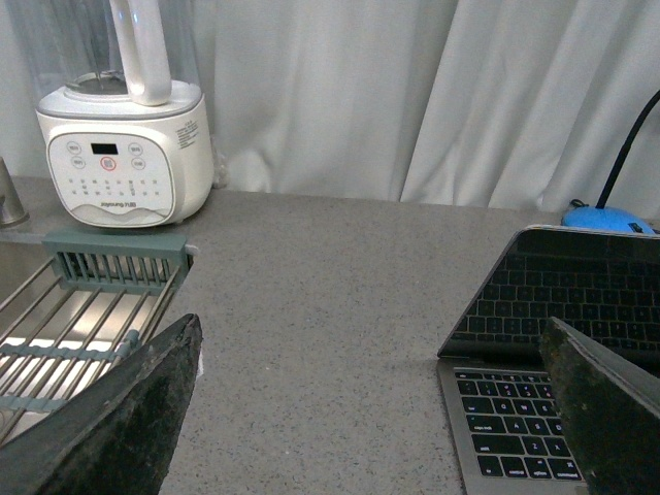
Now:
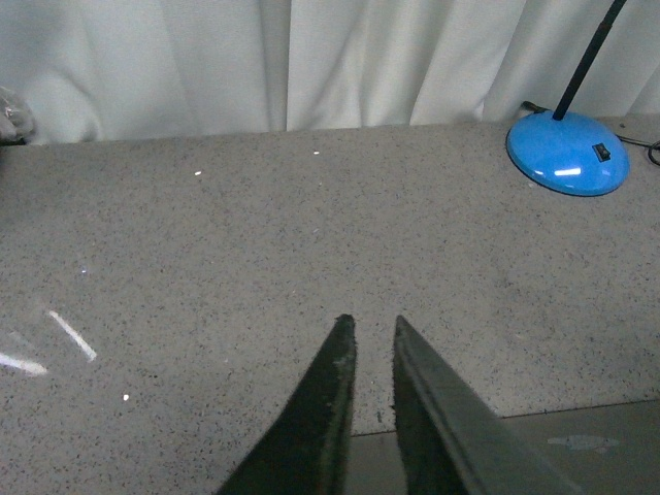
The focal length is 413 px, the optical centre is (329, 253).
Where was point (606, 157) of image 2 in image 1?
[639, 231]
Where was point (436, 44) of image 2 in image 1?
[512, 151]
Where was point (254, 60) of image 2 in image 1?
[392, 149]
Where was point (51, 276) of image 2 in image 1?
[251, 255]
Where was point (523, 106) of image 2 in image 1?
[571, 204]
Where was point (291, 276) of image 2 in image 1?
[415, 274]
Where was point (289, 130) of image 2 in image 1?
[402, 201]
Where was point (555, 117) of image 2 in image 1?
[597, 207]
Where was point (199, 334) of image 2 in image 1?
[356, 294]
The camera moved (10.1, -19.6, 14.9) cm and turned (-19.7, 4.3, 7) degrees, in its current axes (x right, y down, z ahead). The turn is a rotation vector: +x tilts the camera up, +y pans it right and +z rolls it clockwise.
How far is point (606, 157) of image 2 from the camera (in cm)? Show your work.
Match in image 1: (639, 231)
Lens distortion: small
Corrected for the turn = (639, 231) rotated by (19.7, -4.3, -7) degrees = (606, 46)
Disparity in y = 46 - 157 = -111 px
Pixels from centre = 46 - 253 = -207 px
Depth = (focal length * move down - pixels from centre * move ahead) / disparity = (413 * (-19.6) - (-207) * 14.9) / (-111) = (-8094.8 - (-3084.3)) / (-111) = -5010.5 / (-111) = 45.1 cm
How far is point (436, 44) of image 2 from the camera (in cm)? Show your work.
Match in image 1: (512, 151)
Lens distortion: small
Corrected for the turn = (512, 151) rotated by (19.7, -4.3, -7) degrees = (479, -39)
Disparity in y = -39 - 44 = -83 px
Pixels from centre = -39 - 253 = -292 px
Depth = (focal length * move down - pixels from centre * move ahead) / disparity = (413 * (-19.6) - (-292) * 14.9) / (-83) = (-8094.8 - (-4350.8)) / (-83) = -3744 / (-83) = 45.1 cm
